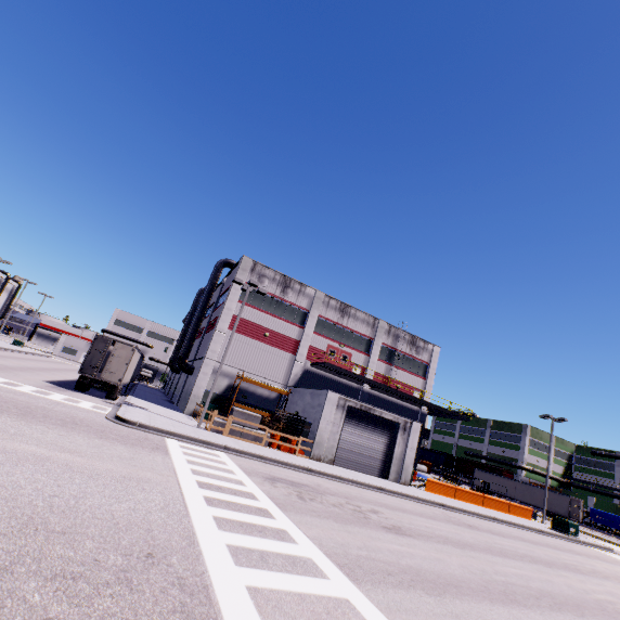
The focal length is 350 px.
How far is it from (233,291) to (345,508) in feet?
73.4

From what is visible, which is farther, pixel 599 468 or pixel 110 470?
pixel 599 468

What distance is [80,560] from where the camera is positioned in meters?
4.28

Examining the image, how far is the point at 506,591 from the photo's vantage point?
29.2 ft

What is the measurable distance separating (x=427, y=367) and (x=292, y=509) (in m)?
33.0

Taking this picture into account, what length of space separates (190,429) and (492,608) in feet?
51.8

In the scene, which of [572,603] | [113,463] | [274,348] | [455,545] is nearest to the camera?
[113,463]

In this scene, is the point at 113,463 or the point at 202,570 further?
the point at 113,463

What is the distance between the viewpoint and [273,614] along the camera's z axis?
4513 mm

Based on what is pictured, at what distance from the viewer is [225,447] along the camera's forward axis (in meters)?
17.1

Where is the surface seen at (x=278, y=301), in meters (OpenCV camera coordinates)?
(-3.15, -0.61, 33.40)

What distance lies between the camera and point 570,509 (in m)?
46.0

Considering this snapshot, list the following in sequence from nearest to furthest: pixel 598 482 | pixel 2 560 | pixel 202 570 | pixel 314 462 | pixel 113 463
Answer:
1. pixel 2 560
2. pixel 202 570
3. pixel 113 463
4. pixel 314 462
5. pixel 598 482

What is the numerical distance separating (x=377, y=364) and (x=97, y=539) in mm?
33829

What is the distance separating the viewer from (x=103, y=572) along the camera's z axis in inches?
165

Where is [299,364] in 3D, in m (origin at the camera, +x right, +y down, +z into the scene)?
(-1.04, 5.39, 32.92)

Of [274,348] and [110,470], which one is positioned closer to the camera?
[110,470]

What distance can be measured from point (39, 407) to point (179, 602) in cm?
1303

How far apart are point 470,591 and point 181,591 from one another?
7167mm

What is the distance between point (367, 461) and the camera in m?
26.0

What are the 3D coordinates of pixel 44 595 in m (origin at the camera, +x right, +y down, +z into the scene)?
(-2.83, 3.06, 3.48)

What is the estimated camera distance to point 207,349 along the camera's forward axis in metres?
29.5

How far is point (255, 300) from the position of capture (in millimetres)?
32417
